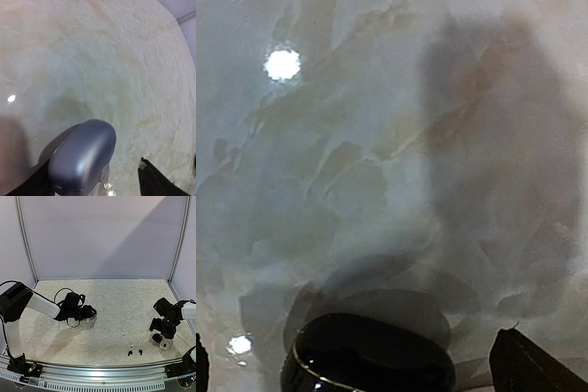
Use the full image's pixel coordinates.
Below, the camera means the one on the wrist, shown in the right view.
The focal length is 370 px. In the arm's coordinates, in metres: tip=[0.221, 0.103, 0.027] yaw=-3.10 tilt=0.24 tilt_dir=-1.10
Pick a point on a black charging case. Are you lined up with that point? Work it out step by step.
Black charging case: at (367, 370)
Spot straight below the gripper: (350, 356)
Gap right in the image: about 0.005 m
Gap up in the image: about -0.004 m
Image right, in the arm's axes = (cos(yaw), sin(yaw)) = (cos(-3.10), sin(-3.10)) = (-0.999, -0.042)
Image up, in the arm's axes = (-sin(yaw), cos(yaw)) = (0.042, -0.999)
Move = gap right * image right + gap up * image up = 0.005 * (-0.999, -0.042) + (-0.004) * (0.042, -0.999) = (-0.005, 0.004) m
Goal = tip + move = (0.221, 0.103) + (-0.005, 0.004) = (0.216, 0.107) m
Distance to move = sqrt((-0.005)^2 + 0.004^2) = 0.006 m
Lined up (within 0.02 m)? 0.006 < 0.02, so yes
